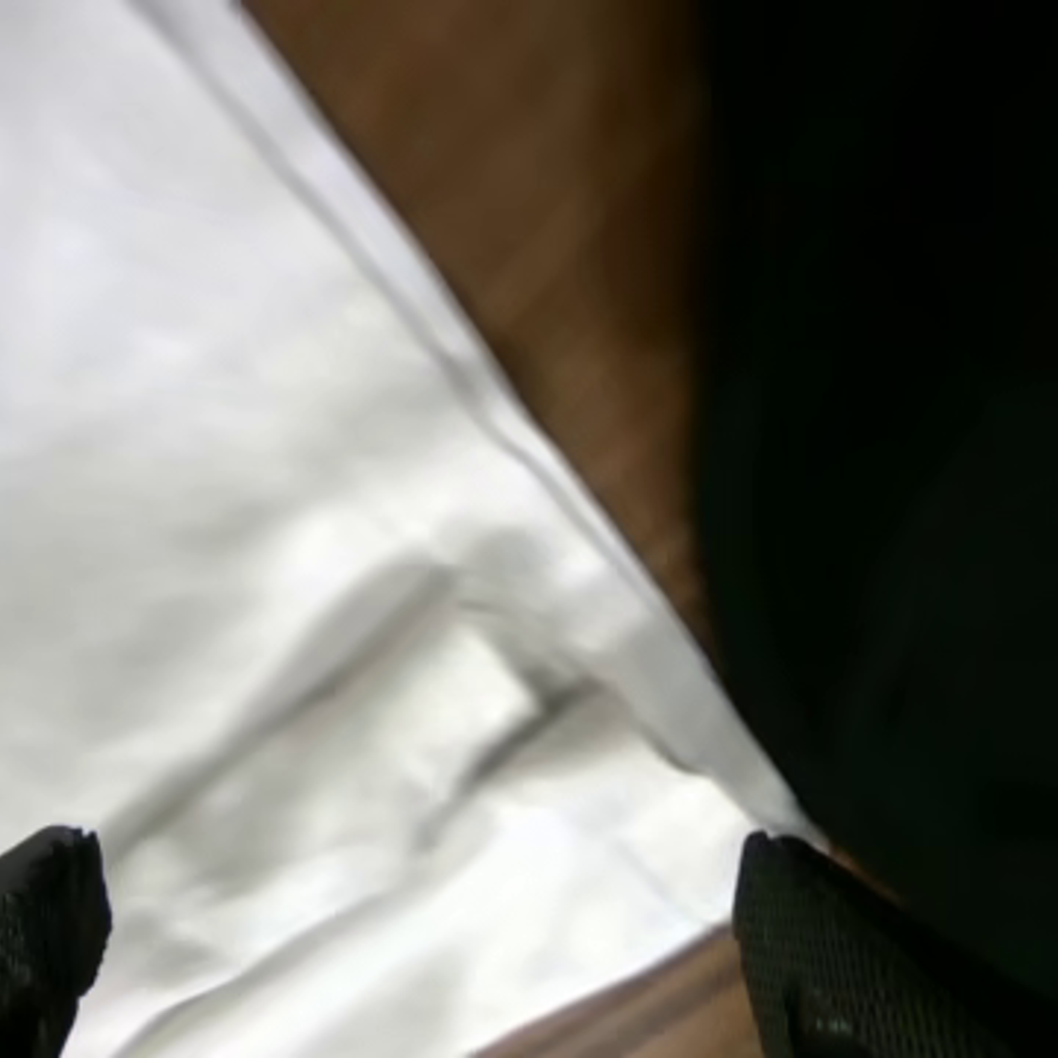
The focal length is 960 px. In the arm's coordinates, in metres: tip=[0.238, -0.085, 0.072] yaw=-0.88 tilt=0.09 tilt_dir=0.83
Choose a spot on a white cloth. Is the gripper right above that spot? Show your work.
White cloth: pixel (27, 527)
Where the gripper would land: (428, 564)
Gap right in the image ≈ -0.073 m
Gap up in the image ≈ 0.006 m
Image right, in the arm's axes = (cos(yaw), sin(yaw)) = (cos(-0.88), sin(-0.88)) = (0.637, -0.771)
Image up, in the arm's axes = (-sin(yaw), cos(yaw)) = (0.771, 0.637)
Move = gap right × image right + gap up × image up = -0.073 × (0.637, -0.771) + 0.006 × (0.771, 0.637) = (-0.042, 0.060) m
Goal = tip + move = (0.238, -0.085) + (-0.042, 0.060) = (0.196, -0.025) m
Length of the move = √((-0.042)² + 0.060²) = 0.073 m
Lined up (within 0.02 m)? 0.073 ≥ 0.02, so no
